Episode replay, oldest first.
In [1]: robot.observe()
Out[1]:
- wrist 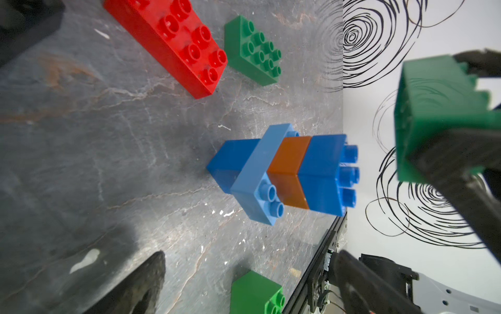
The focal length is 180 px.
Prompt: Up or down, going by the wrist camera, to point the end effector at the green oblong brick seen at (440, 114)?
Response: up

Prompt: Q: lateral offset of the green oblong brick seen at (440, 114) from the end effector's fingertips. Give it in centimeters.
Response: right: 6.8

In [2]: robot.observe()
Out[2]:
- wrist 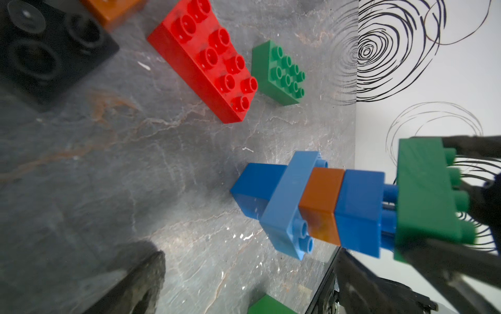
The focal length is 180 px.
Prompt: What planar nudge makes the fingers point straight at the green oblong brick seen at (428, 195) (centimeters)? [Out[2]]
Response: right: 8.4 / up: 3.7

